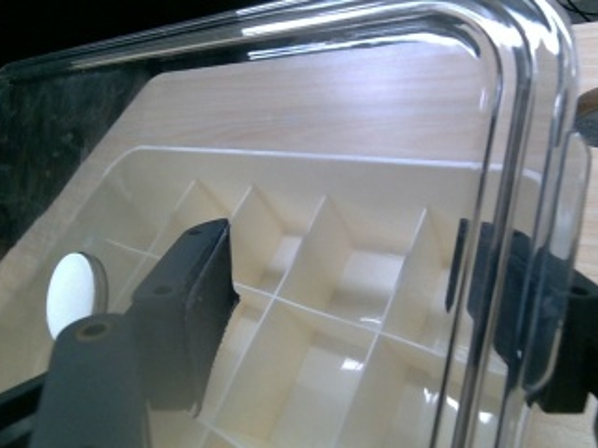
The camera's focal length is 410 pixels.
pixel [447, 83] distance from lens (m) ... 0.30
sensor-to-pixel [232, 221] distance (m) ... 0.25
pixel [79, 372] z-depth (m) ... 0.06
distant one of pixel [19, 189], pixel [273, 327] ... pixel [19, 189]
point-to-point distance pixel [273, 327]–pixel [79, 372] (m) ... 0.15
